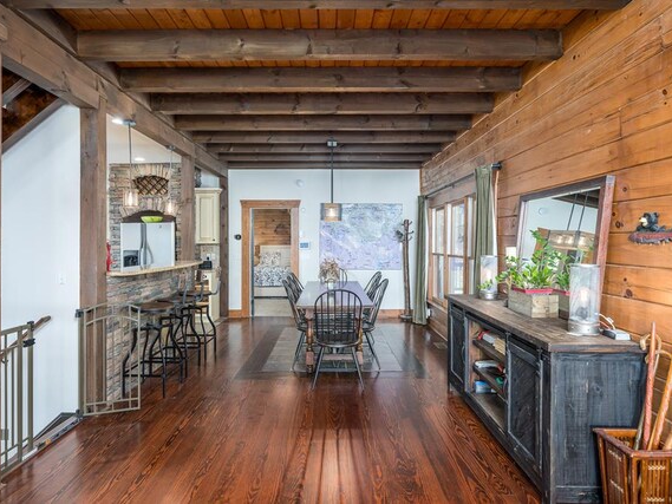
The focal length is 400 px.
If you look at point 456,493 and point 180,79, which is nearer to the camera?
point 456,493

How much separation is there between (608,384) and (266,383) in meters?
2.80

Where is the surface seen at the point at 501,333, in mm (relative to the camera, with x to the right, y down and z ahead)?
(1094, 541, 2702)

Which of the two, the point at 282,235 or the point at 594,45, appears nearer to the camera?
the point at 594,45

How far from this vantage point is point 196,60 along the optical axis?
2989 millimetres

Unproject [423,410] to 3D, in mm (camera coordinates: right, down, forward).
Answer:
(708, 1287, 3295)

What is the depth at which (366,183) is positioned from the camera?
24.0 ft

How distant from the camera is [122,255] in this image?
20.9 ft

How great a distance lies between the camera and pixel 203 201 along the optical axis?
667cm

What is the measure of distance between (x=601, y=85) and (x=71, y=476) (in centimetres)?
394

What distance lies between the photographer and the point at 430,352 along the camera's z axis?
5008 millimetres

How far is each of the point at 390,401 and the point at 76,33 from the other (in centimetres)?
374

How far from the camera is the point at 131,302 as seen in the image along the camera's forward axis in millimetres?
3774

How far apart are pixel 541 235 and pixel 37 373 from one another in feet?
13.6

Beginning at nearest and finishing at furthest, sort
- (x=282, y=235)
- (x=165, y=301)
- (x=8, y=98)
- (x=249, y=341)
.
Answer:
(x=8, y=98) < (x=165, y=301) < (x=249, y=341) < (x=282, y=235)

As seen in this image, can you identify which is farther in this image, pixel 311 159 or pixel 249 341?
pixel 311 159

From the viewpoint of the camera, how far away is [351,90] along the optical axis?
3580 mm

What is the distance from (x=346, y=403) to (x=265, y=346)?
211 centimetres

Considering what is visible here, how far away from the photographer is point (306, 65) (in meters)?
3.49

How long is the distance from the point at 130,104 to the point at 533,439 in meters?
4.14

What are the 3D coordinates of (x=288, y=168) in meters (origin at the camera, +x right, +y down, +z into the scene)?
(-0.85, -1.50, 7.19)

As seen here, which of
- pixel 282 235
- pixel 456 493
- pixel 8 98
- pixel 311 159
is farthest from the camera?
pixel 282 235

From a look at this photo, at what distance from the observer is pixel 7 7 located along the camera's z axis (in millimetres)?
2287
